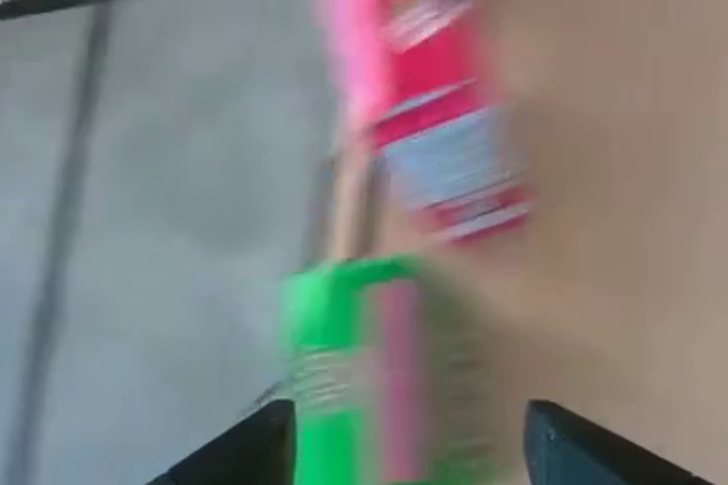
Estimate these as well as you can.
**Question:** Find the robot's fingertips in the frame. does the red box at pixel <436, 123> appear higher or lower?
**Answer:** Higher.

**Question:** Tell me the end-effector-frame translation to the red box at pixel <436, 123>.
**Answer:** Right 1.0 centimetres, up 5.3 centimetres, forward 8.2 centimetres.

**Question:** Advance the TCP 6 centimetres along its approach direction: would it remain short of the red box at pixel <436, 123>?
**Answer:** Yes.

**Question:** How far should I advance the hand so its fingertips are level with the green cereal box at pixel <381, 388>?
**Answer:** 4.5 centimetres.

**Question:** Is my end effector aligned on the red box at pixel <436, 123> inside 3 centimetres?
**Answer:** No.

